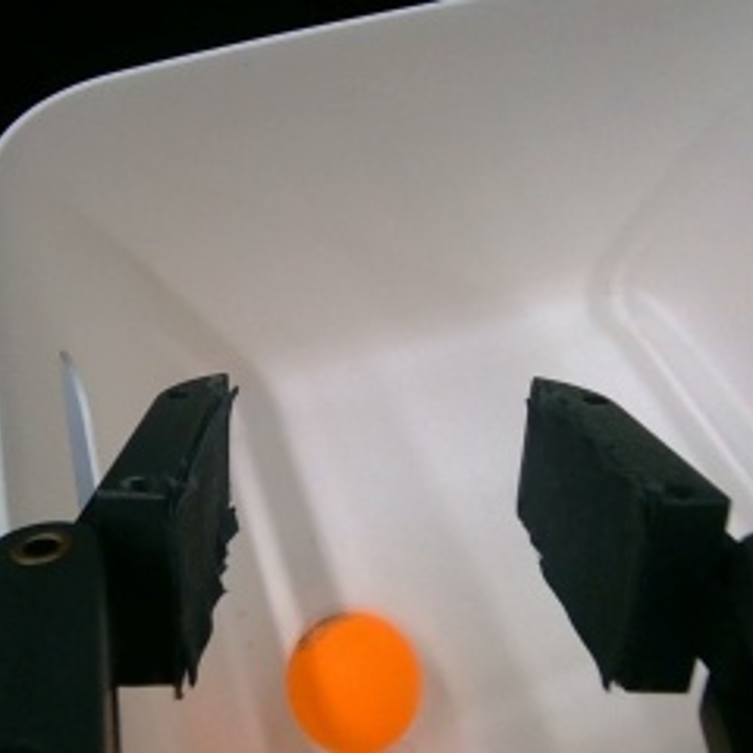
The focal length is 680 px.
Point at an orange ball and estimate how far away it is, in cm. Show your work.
Pixel: (352, 666)
Edges: (287, 682), (421, 682)
Size in pixels = 421 - 287 = 134 px
Real size ≈ 4.5 cm
Distance = focal length · real size / size in pixels = 680 · 4.5 / 134 = 22.8 cm
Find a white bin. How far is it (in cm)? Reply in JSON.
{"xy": [400, 211], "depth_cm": 24.6}
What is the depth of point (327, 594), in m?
0.245
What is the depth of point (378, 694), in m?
0.222
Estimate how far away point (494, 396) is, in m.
0.287
